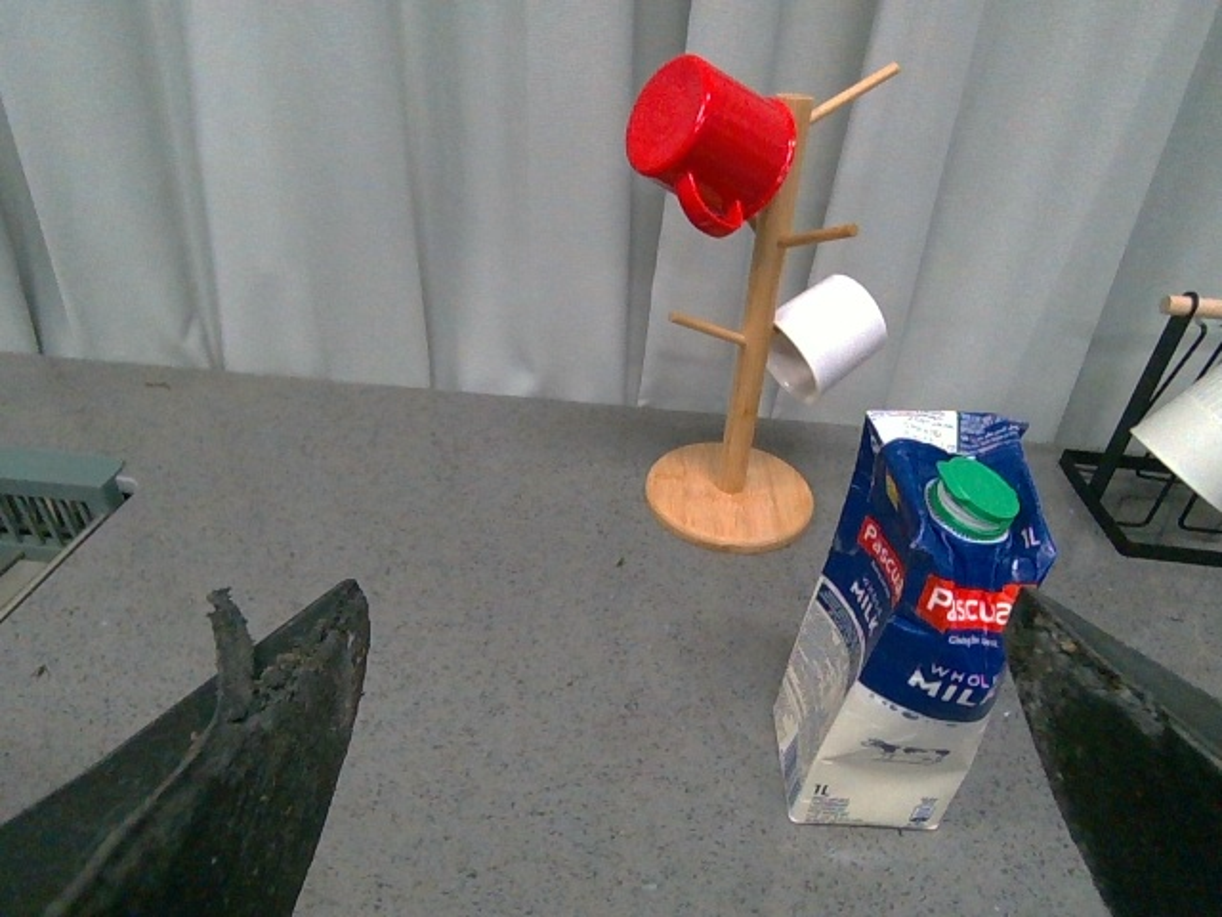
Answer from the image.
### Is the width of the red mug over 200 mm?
no

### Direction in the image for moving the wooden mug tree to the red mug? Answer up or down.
up

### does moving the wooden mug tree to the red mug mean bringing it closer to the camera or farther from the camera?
closer

